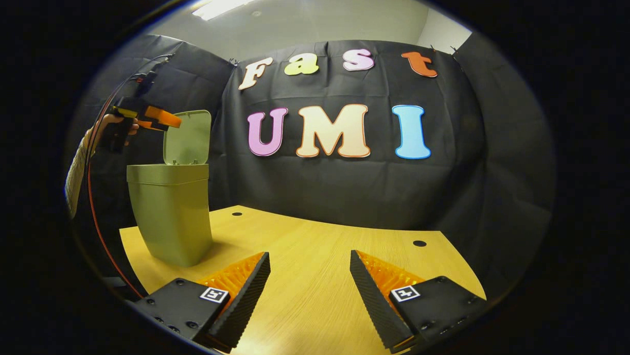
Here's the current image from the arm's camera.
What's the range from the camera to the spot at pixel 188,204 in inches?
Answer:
~12.1 inches.
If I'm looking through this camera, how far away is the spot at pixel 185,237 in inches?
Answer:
~11.0 inches.
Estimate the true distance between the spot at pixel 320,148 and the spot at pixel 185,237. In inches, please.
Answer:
~27.1 inches.
